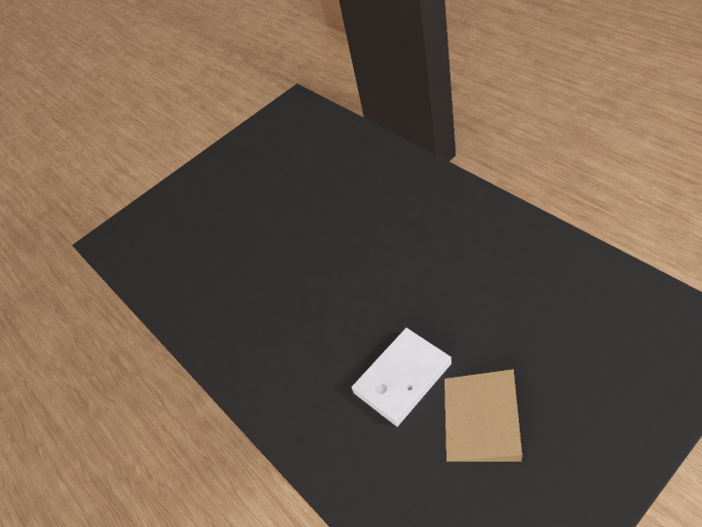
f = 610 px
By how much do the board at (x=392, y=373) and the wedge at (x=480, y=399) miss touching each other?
0.6 cm.

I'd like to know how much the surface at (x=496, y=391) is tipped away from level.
14 degrees.

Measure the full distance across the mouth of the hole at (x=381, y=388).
1.6 cm.

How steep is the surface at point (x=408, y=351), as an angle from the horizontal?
0 degrees.

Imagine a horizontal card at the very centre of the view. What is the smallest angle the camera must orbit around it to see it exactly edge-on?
50 degrees.

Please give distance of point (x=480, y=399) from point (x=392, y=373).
11.6 cm.

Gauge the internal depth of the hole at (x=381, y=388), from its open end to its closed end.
0.4 cm.

